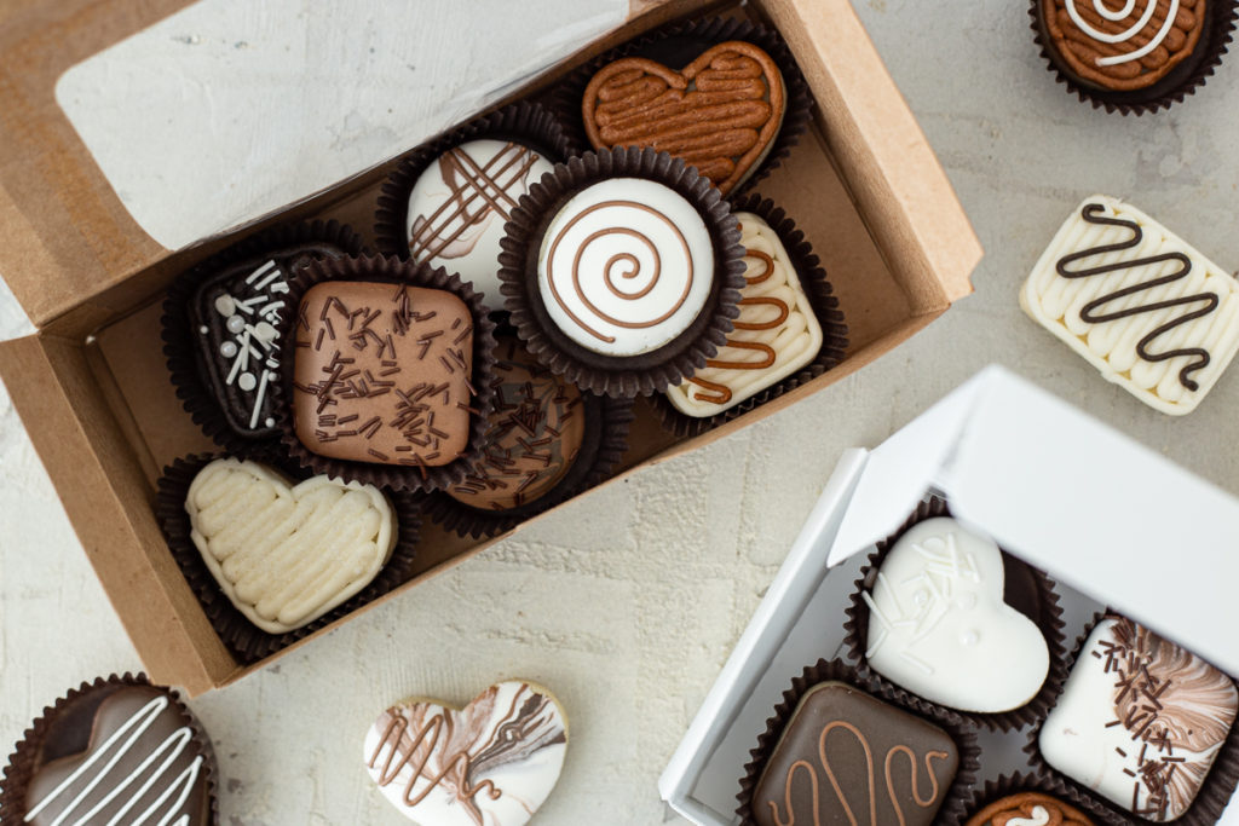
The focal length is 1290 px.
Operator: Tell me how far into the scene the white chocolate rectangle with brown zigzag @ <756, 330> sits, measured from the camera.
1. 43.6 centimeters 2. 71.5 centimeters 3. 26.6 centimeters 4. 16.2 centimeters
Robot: 3
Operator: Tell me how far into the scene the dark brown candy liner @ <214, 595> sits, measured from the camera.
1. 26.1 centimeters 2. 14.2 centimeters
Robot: 1
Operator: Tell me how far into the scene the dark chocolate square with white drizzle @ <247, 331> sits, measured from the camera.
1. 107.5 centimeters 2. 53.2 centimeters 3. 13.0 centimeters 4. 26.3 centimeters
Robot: 4
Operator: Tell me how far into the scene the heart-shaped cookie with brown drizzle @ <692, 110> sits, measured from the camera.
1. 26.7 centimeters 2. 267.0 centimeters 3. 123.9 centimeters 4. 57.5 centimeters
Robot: 1
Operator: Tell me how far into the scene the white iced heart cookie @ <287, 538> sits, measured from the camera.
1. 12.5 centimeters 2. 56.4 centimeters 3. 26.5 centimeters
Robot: 3
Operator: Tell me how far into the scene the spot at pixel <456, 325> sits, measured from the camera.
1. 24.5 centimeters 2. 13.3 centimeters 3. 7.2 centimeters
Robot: 1
